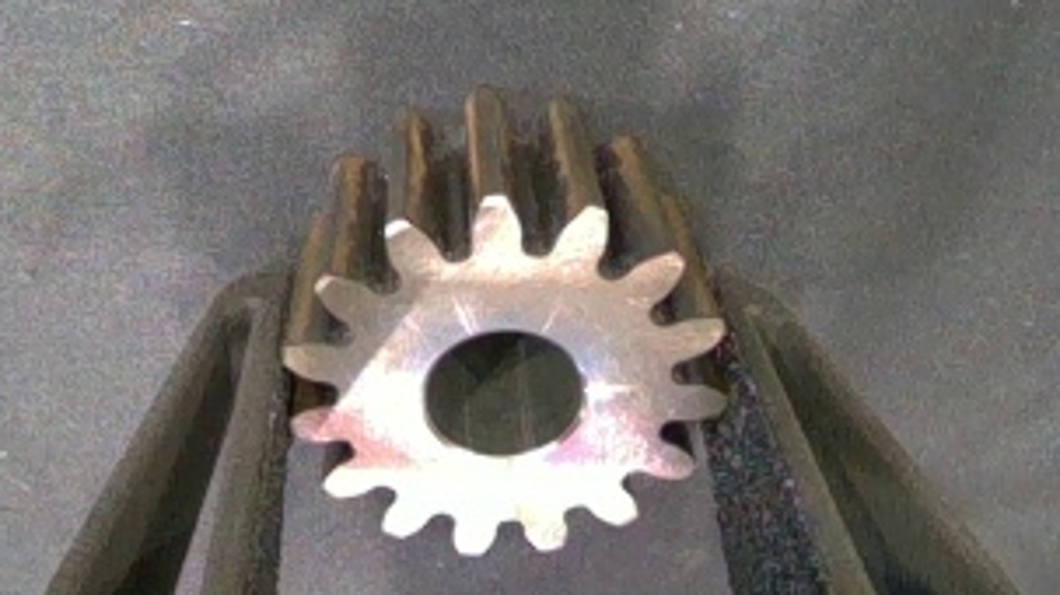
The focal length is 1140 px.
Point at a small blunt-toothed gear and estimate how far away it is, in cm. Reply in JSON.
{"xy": [502, 320], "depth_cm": 10.0}
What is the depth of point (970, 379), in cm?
13.4
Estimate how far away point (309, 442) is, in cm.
14.0
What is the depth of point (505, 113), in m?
0.11
